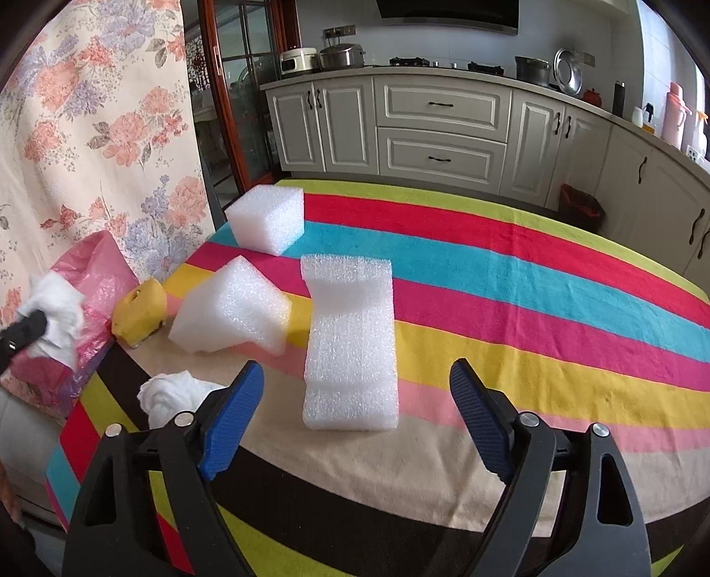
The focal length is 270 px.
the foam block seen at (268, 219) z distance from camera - 24.5 centimetres.
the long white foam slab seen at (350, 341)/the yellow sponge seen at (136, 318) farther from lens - The yellow sponge.
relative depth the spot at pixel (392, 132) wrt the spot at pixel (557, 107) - 51.7 centimetres.
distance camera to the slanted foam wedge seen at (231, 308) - 16.1 centimetres.
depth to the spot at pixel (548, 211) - 125.7 centimetres.
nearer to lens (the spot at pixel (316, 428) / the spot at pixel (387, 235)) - The spot at pixel (316, 428).
